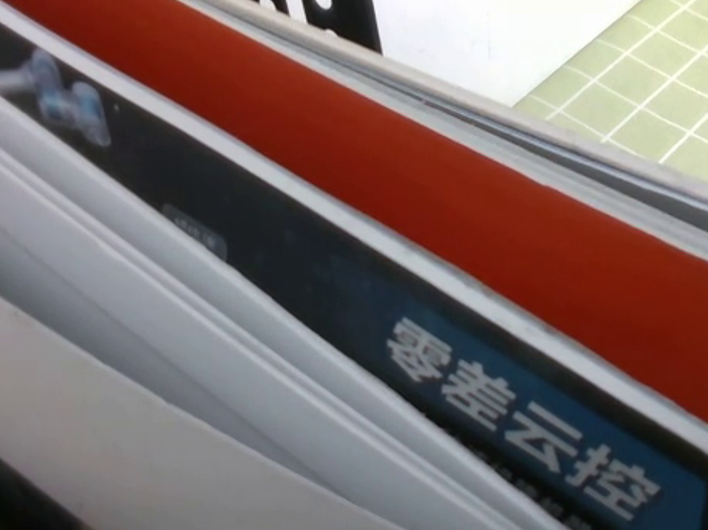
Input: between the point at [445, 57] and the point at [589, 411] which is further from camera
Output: point at [445, 57]
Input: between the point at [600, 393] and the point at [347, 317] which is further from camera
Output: point at [347, 317]
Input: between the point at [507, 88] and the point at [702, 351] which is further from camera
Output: point at [507, 88]
